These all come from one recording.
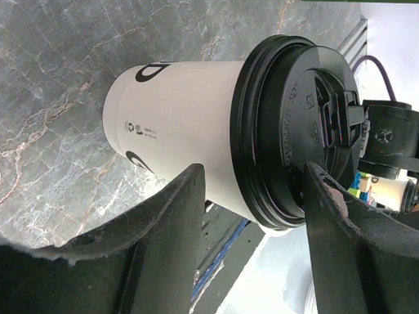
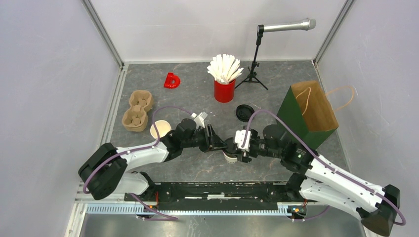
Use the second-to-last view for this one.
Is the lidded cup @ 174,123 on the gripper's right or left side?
Left
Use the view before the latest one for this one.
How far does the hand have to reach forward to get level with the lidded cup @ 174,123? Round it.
About 2 centimeters
